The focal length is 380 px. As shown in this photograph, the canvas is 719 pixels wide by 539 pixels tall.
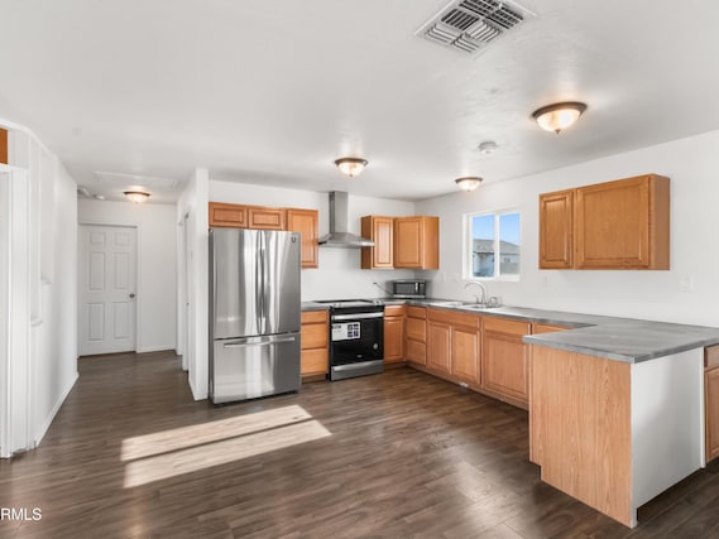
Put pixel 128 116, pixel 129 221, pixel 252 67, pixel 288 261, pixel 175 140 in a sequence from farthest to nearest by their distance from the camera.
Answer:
pixel 129 221
pixel 288 261
pixel 175 140
pixel 128 116
pixel 252 67

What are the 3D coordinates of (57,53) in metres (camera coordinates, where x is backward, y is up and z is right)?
(-1.84, 1.04, -1.46)

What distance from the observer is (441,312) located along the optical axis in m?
4.67

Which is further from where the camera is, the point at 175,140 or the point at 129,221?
the point at 129,221

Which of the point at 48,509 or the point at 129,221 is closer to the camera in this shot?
the point at 48,509

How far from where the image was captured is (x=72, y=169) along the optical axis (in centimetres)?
404

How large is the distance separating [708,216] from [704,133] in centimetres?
65

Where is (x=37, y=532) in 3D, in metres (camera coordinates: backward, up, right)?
(-1.96, -1.35, -1.66)

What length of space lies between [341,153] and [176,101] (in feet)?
4.88

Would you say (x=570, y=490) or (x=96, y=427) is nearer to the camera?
(x=570, y=490)

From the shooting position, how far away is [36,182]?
302 cm

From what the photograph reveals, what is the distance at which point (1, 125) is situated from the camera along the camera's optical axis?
107 inches

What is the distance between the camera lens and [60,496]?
89.3 inches

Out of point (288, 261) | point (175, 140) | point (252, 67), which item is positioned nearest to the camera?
point (252, 67)

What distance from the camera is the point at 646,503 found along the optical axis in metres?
2.21

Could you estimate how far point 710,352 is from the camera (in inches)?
101

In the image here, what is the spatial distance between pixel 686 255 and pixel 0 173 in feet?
17.4

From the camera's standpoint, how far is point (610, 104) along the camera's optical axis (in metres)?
2.47

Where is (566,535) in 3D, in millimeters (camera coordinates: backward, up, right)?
(-1955, -1346, 1045)

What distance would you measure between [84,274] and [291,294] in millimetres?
3830

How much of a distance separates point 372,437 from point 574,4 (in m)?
2.96

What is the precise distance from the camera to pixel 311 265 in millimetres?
4903

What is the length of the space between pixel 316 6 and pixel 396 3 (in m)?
0.32
